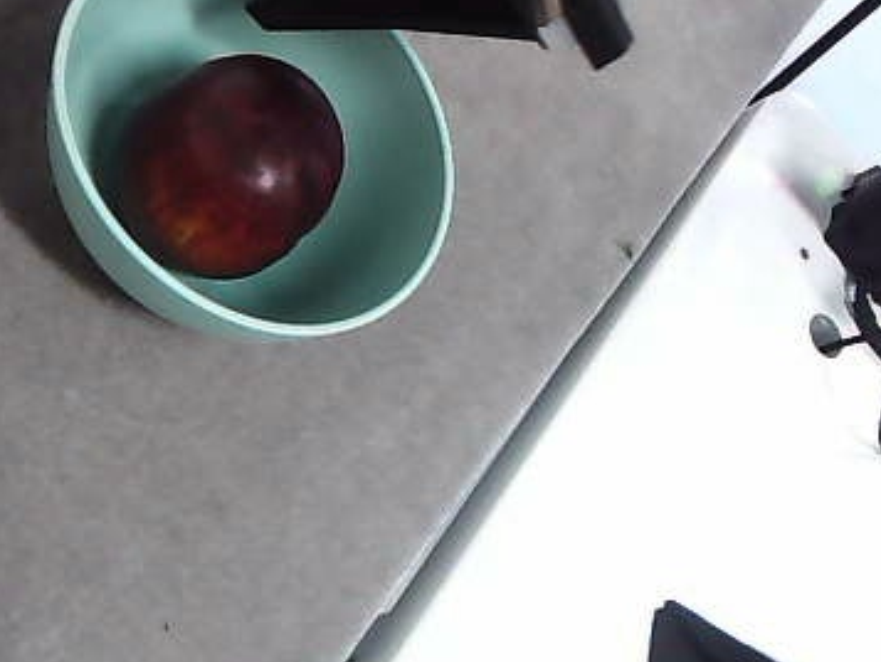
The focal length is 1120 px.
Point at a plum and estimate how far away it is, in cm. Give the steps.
Pixel: (233, 174)
Opposite edges: (170, 88), (290, 248)
Apparent span = √((290 - 170)² + (248 - 88)²) = 200 px
True span ≈ 5.5 cm
Depth = focal length × true span / apparent span = 1120 × 5.5 / 200 = 30.8 cm
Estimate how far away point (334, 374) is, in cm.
36.3
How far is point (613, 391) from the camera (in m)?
0.422
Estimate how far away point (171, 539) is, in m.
0.321
